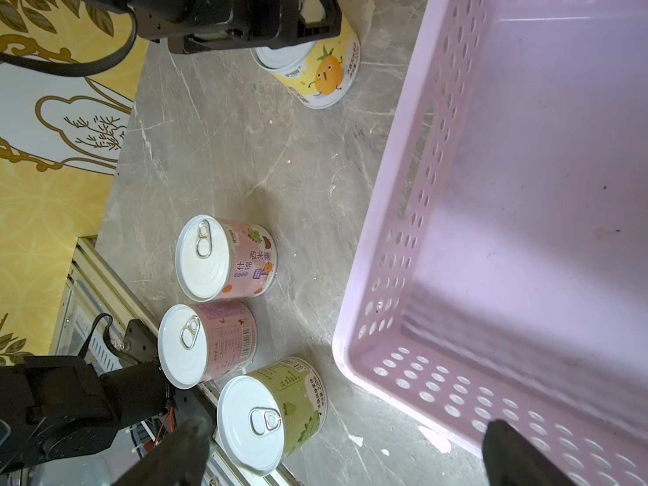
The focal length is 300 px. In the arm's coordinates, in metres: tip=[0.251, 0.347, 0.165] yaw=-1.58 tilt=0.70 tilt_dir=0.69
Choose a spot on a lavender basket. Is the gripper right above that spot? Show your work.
Lavender basket: at (365, 274)
Spot straight below the gripper: (436, 345)
Offset right in the image: about -0.024 m
Offset up in the image: about 0.050 m
Image right, in the arm's axes = (cos(yaw), sin(yaw)) = (cos(-1.58), sin(-1.58)) = (-0.009, -1.000)
Image up, in the arm's axes = (-sin(yaw), cos(yaw)) = (1.000, -0.009)
Move = offset right * image right + offset up * image up = -0.024 * (-0.009, -1.000) + 0.050 * (1.000, -0.009) = (0.050, 0.024) m
Goal = tip + move = (0.251, 0.347) + (0.050, 0.024) = (0.301, 0.371) m
Distance to move = sqrt(0.050^2 + 0.024^2) = 0.055 m
Lined up (within 0.02 m)? 0.055 >= 0.02, so no
